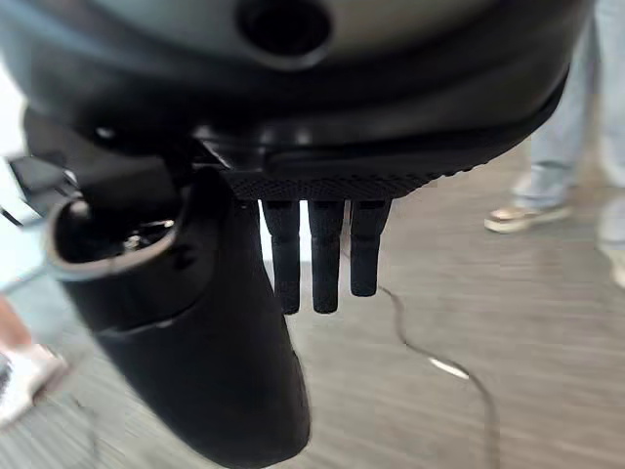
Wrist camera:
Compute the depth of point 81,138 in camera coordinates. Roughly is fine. 5 cm
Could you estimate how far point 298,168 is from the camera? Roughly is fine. 6 cm
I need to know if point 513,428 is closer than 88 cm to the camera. yes
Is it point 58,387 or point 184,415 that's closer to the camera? point 184,415
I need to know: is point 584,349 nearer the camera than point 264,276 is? no
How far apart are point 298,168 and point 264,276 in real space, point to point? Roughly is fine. 3 cm
